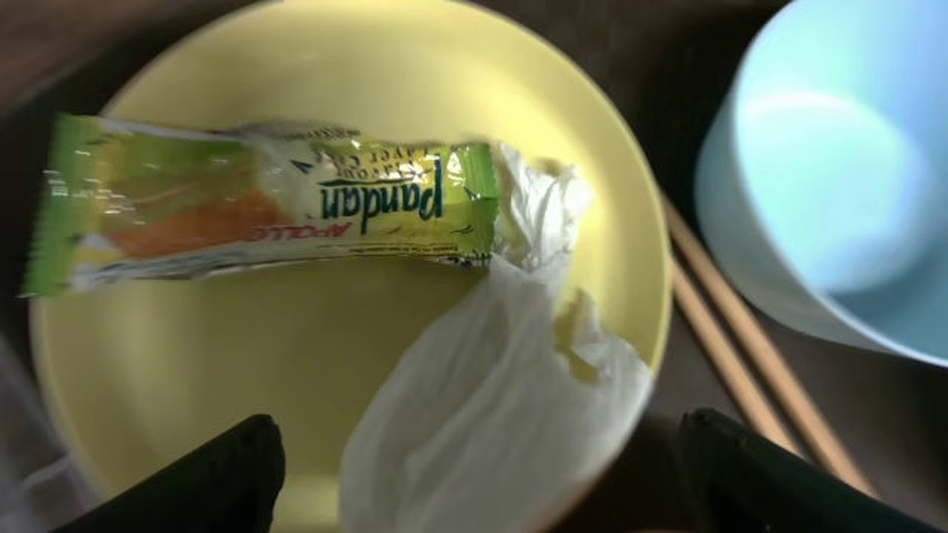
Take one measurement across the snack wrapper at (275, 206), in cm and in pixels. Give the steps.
Actual span ≈ 13.1 cm
Opposite edges: (40, 206), (496, 206)
Span in pixels = 496 - 40 = 456 px
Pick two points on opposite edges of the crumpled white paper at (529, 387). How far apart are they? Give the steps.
Actual span ≈ 6.3 cm
Opposite edges: (423, 333), (628, 437)
Span in pixels = sqrt((628 - 423)^2 + (437 - 333)^2) = 230 px
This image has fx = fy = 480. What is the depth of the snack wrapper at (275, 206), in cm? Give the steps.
Depth = focal length * actual span / span in pixels = 480 * 13.1 / 456 = 13.8 cm
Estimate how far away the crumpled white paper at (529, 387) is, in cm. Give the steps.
Depth = focal length * actual span / span in pixels = 480 * 6.3 / 230 = 13.1 cm
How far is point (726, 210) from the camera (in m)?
0.145
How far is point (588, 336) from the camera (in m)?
0.143
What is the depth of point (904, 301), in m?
0.162
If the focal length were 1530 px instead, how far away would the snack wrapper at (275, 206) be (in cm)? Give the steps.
Depth = focal length * actual span / span in pixels = 1530 * 13.1 / 456 = 44.0 cm
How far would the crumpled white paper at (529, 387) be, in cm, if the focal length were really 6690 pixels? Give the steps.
Depth = focal length * actual span / span in pixels = 6690 * 6.3 / 230 = 183.2 cm
